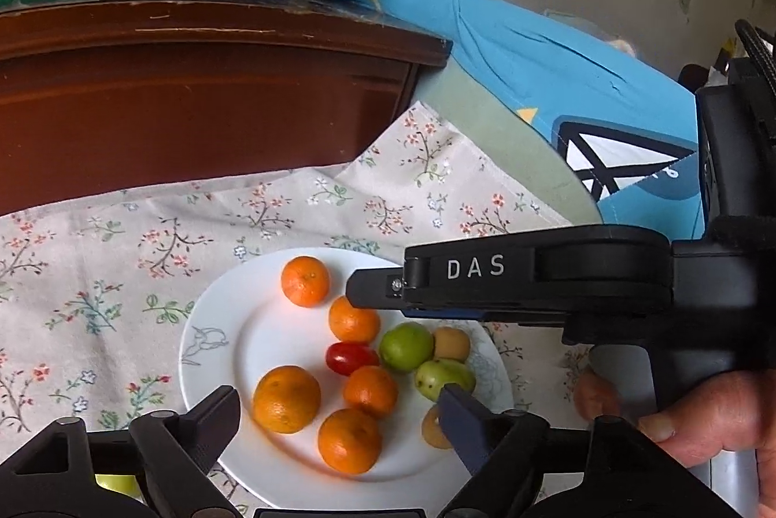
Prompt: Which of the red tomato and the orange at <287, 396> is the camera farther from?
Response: It's the red tomato.

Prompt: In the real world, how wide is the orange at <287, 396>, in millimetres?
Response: Somewhere near 32 mm.

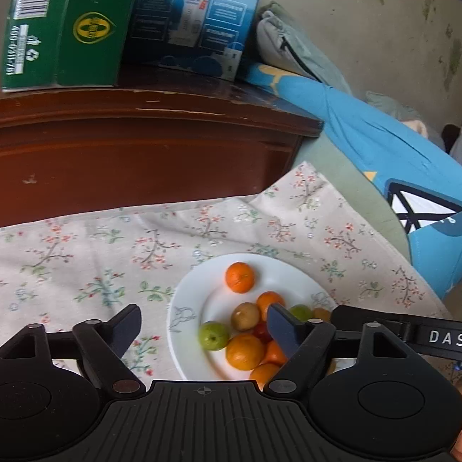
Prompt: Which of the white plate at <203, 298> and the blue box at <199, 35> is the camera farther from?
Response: It's the blue box.

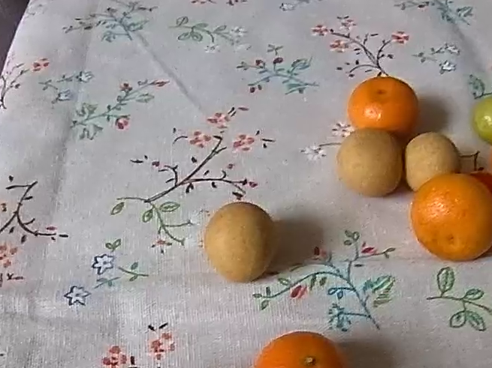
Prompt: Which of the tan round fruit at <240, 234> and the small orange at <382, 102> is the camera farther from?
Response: It's the small orange.

